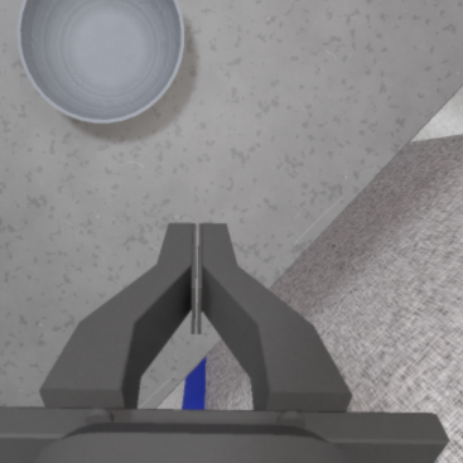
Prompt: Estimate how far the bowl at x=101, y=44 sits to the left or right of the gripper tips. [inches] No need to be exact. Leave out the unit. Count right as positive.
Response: -4

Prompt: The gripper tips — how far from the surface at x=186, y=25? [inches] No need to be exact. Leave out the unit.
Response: 13

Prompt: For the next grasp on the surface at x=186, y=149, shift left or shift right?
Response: left

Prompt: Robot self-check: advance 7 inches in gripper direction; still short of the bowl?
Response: Yes.

